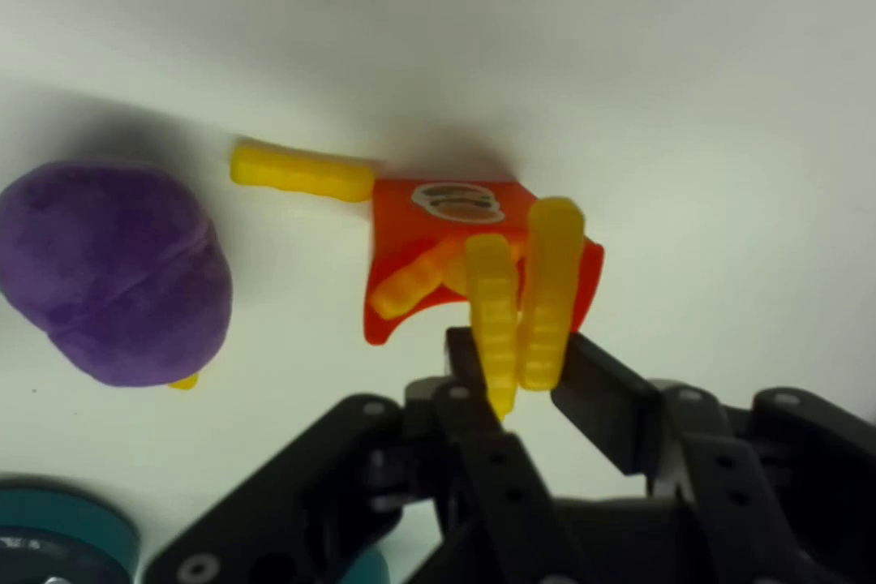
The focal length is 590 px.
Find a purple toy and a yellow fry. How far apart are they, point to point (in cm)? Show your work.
Purple toy: at (105, 272), depth ≈ 18.0 cm
Yellow fry: at (410, 282), depth ≈ 19.9 cm
Gap in the image plane ≈ 9.2 cm
Depth gap = 19.9 − 18.0 = 1.9 cm
Straight-line distance = √(gap in the image plane² + depth gap²) = √(9.2² + 1.9²) = 9.4 cm
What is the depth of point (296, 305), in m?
0.268
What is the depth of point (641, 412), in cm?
12.2
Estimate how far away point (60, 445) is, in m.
0.303
